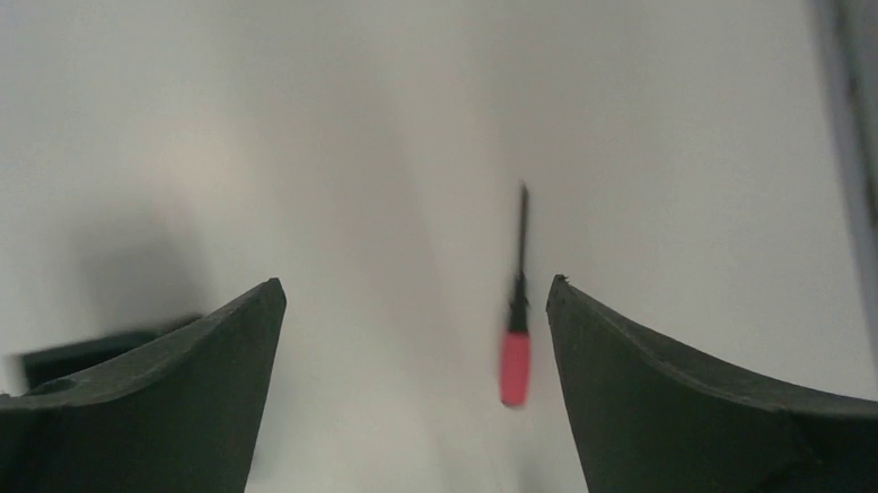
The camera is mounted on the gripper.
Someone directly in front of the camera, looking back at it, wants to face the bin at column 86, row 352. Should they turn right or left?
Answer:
right
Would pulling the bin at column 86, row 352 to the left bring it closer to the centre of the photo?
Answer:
no
